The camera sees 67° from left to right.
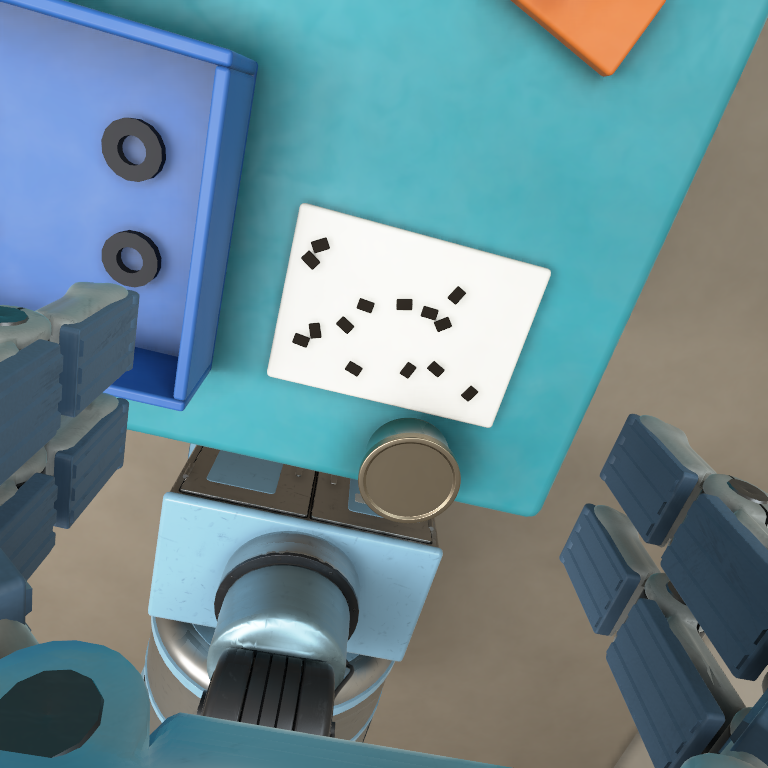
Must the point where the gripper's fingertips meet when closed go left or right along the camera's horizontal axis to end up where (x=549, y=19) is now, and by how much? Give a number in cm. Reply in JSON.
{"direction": "right", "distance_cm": 12.0}

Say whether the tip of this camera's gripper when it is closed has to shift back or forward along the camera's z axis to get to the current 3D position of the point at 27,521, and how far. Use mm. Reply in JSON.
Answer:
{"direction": "back", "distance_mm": 45}

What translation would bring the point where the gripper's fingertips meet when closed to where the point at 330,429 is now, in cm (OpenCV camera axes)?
(-4.9, 3.1, 41.9)

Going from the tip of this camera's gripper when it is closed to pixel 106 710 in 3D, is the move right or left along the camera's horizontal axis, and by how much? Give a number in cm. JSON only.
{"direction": "left", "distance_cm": 1.9}

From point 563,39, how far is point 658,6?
66 mm

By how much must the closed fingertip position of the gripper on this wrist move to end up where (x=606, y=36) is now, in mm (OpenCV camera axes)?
(162, -261, 267)

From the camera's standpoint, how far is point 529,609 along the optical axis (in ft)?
5.526

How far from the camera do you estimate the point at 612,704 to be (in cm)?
185.5

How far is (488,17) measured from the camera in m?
0.425

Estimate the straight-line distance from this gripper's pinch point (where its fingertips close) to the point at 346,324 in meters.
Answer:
0.370

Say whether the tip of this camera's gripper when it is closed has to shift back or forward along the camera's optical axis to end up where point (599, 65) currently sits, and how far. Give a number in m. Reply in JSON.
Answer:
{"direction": "forward", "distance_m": 0.275}

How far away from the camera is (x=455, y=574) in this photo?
1628 millimetres

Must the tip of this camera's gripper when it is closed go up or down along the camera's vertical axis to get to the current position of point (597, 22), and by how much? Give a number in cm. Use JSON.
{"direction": "up", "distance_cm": 26.9}

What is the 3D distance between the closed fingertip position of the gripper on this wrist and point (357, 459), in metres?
0.438

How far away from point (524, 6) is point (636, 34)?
0.271 feet

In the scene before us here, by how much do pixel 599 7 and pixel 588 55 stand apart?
0.029m

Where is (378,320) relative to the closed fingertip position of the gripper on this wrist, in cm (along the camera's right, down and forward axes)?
(-0.2, -7.0, 36.4)

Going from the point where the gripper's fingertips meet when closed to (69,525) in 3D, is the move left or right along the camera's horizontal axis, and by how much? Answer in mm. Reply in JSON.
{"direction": "left", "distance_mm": 65}

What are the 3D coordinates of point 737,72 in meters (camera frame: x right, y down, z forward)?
(0.269, -0.237, 0.442)

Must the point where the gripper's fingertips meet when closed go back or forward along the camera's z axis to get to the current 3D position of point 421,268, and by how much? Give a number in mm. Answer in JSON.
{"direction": "forward", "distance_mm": 345}
